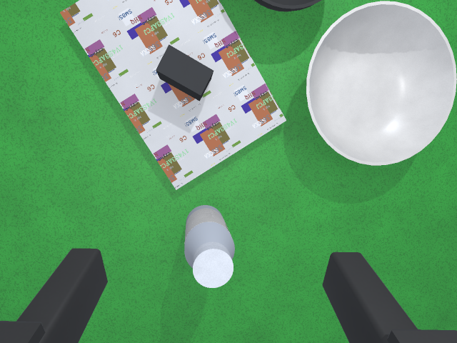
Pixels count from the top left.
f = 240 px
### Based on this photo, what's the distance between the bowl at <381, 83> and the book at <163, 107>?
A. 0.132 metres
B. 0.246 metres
B

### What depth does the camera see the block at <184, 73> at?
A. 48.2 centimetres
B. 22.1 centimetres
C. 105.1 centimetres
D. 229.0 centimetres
B

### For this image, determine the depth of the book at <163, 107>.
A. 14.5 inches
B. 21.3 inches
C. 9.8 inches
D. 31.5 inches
C

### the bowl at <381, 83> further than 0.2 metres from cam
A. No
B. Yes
B

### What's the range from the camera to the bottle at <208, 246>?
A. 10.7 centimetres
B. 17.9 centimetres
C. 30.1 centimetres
B

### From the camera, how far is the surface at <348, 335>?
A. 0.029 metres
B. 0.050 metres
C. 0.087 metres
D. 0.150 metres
C

